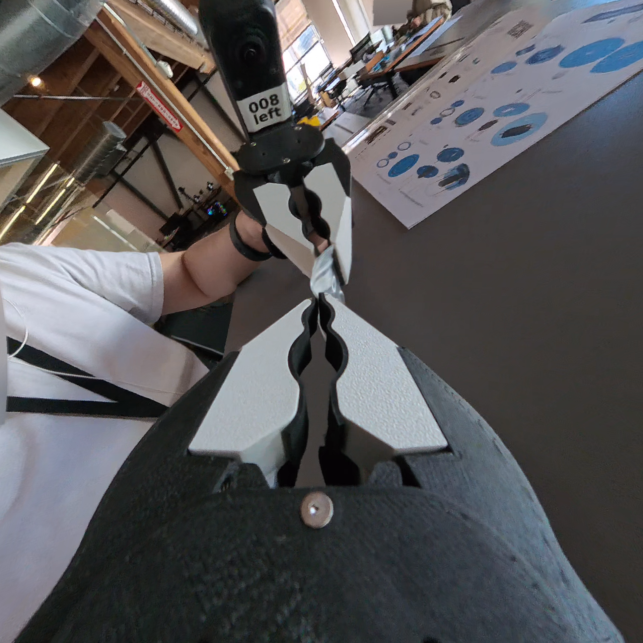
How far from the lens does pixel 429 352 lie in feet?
0.529

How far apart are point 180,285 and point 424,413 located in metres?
0.432

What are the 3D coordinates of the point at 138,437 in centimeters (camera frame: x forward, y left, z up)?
(27.7, 18.8, -11.9)

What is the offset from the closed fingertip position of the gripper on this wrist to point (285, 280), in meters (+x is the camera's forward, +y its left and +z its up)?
(0.189, 0.044, 0.039)

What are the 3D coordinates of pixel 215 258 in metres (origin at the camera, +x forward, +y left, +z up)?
(0.387, 0.152, 0.090)

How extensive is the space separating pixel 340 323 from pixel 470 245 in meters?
0.140

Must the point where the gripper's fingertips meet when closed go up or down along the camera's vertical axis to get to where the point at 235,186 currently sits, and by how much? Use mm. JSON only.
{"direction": "up", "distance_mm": 92}

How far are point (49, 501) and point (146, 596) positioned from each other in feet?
0.898

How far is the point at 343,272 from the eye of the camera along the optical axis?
16.8cm

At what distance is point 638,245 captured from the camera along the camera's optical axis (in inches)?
5.06

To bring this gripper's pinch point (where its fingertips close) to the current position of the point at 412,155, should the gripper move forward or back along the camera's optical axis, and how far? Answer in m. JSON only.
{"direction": "forward", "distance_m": 0.183}

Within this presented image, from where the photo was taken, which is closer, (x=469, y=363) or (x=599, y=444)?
(x=599, y=444)

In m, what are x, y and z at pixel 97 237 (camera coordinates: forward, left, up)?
(3.092, 2.570, 0.965)

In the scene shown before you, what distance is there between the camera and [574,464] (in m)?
0.098

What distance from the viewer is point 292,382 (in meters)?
0.082

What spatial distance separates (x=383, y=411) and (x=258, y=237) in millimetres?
272

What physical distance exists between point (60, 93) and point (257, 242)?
622.1 cm

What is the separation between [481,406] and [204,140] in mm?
3748

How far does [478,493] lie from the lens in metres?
0.056

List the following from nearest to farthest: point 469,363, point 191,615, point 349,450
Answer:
point 191,615 → point 349,450 → point 469,363

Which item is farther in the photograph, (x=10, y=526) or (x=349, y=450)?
(x=10, y=526)

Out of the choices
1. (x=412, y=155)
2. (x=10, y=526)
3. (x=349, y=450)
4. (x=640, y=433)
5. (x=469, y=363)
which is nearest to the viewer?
(x=349, y=450)

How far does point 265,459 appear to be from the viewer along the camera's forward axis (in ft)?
0.224

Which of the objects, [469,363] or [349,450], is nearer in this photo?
[349,450]

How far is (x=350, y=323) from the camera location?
109mm

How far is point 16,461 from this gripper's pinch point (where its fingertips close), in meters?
0.275

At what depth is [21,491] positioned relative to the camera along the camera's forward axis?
0.676 feet
